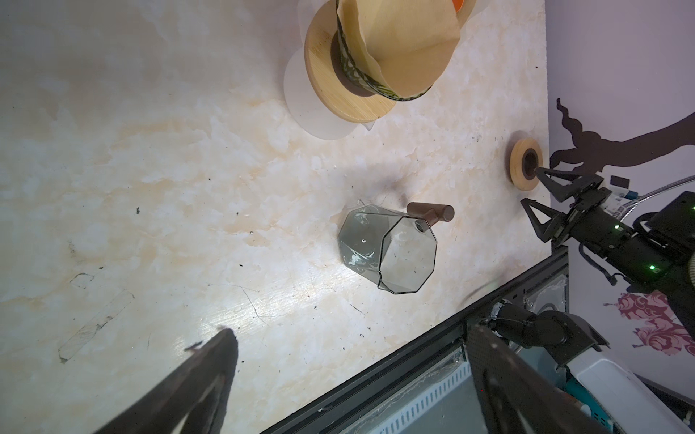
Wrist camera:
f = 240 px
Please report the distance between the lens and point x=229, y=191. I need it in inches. About 10.4 inches
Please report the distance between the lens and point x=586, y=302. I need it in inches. About 24.7 inches
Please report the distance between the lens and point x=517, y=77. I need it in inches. About 19.6 inches
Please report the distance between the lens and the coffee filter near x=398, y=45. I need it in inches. About 8.4 inches
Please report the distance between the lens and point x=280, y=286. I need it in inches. About 11.7 inches
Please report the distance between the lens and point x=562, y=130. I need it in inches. About 23.7 inches
